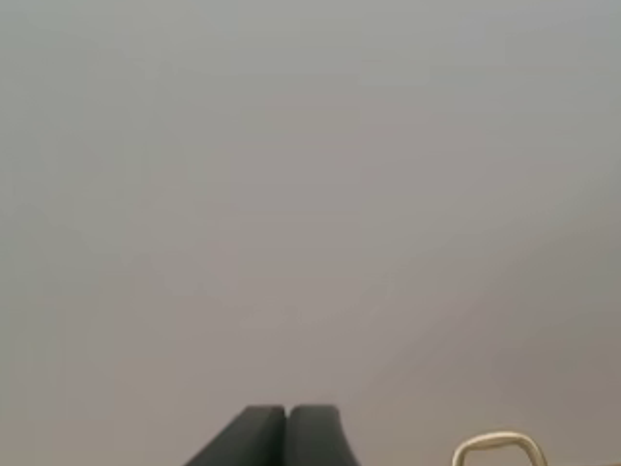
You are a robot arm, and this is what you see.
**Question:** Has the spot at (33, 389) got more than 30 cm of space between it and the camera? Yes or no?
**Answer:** Yes

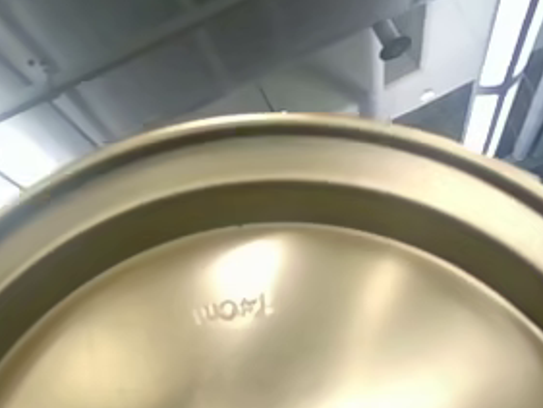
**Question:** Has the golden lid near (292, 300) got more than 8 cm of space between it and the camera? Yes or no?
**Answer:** Yes

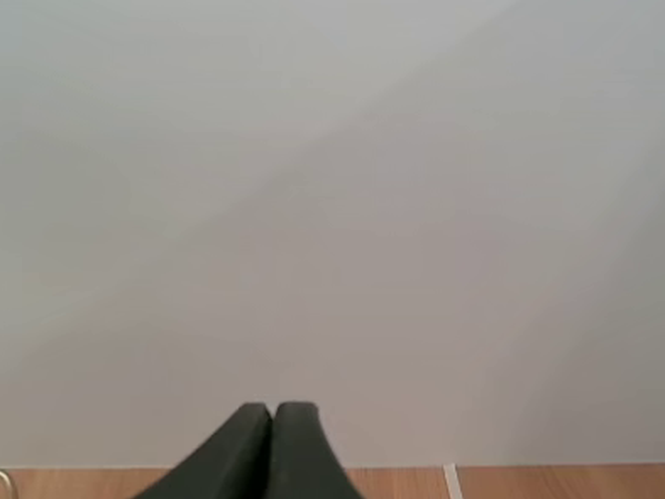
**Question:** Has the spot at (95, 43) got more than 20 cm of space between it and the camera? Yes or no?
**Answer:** Yes

